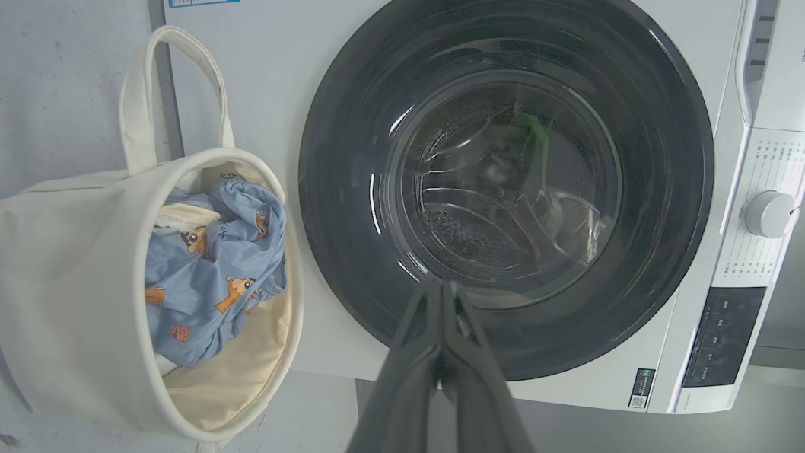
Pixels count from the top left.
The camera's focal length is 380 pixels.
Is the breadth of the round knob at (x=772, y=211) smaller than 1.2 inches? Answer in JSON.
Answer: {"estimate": false}
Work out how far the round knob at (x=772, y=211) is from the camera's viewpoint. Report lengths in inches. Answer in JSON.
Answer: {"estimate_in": 17.7}
